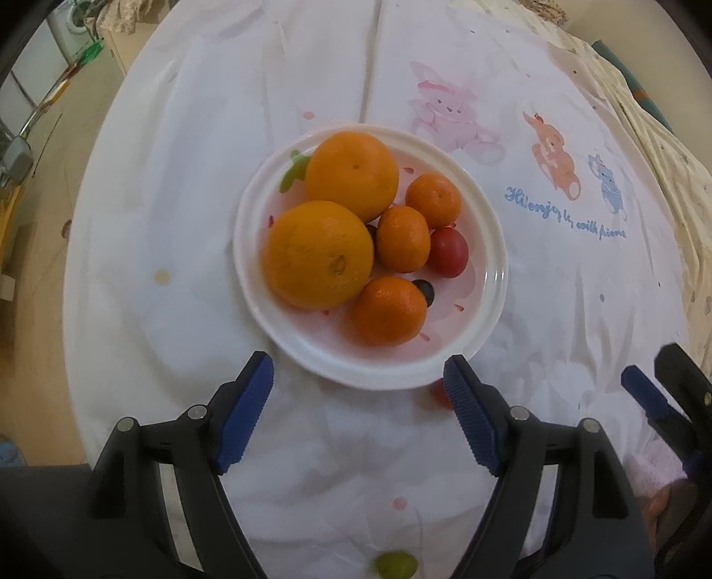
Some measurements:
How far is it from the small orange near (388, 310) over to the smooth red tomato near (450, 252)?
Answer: 67 mm
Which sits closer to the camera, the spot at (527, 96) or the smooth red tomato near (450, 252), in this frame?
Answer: the smooth red tomato near (450, 252)
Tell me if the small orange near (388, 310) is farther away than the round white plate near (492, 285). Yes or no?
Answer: no
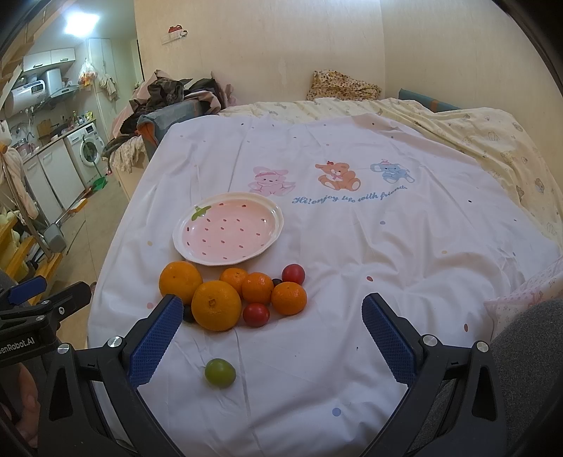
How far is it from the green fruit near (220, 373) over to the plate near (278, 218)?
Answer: 268 mm
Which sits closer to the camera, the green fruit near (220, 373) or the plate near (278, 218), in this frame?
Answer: the green fruit
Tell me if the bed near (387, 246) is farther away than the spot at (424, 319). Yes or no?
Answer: yes
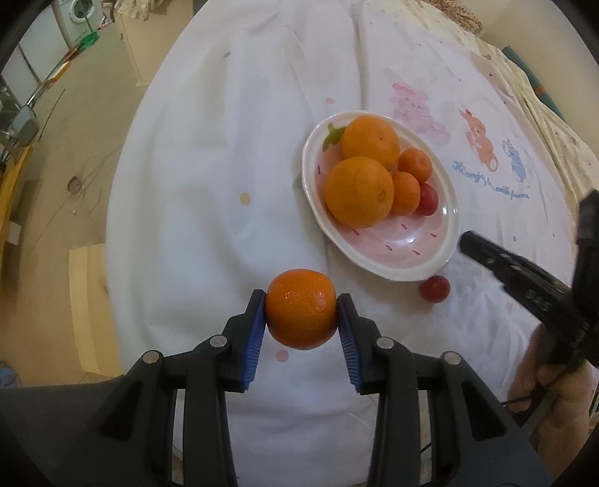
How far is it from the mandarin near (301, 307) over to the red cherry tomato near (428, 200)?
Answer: 200 mm
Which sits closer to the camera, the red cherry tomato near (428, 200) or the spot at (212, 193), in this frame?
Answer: the spot at (212, 193)
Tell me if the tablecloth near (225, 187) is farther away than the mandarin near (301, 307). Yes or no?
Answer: yes
